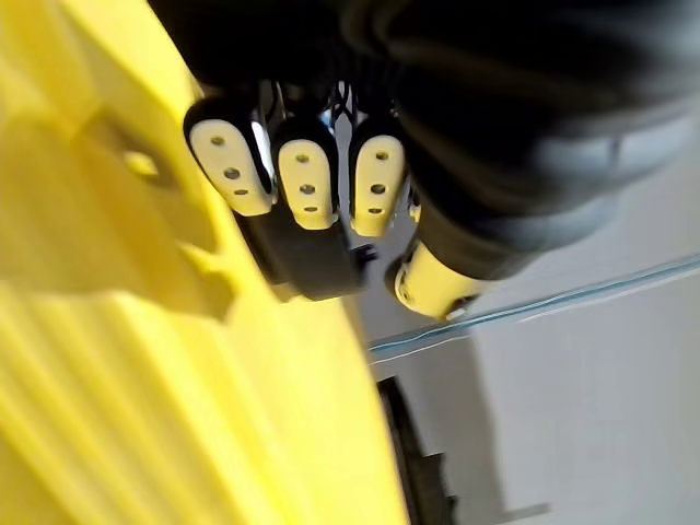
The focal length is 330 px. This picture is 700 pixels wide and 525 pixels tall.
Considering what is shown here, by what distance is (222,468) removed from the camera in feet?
0.47

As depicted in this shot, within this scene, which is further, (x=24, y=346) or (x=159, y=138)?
(x=159, y=138)

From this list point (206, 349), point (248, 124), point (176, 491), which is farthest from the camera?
point (206, 349)

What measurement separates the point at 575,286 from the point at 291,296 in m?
0.90

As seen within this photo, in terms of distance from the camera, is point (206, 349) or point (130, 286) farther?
point (206, 349)

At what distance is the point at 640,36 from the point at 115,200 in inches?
5.03

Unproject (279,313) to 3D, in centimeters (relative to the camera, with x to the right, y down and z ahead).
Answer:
(-5.6, 3.0, 23.1)

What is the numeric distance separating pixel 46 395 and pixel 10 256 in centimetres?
3.7

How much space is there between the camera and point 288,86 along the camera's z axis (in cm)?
7.9

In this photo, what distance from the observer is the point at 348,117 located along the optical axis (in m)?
0.09

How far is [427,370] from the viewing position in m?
0.87

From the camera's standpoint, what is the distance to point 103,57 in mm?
109

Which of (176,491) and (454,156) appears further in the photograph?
(176,491)

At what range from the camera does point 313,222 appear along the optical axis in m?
0.12

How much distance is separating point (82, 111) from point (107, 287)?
5.5cm

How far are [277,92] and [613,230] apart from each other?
3.409 ft

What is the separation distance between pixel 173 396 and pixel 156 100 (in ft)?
0.38

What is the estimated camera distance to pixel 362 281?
0.17m

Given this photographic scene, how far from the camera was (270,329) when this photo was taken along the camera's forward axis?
0.21 metres

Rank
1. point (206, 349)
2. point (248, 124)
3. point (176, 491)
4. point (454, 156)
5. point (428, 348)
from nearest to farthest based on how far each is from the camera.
point (454, 156) → point (248, 124) → point (176, 491) → point (206, 349) → point (428, 348)

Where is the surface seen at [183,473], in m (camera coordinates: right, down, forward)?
(-0.065, 0.075, 0.121)

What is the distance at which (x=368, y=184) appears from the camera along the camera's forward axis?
0.09m

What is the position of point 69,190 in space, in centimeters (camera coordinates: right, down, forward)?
(-8.1, -2.2, 9.1)
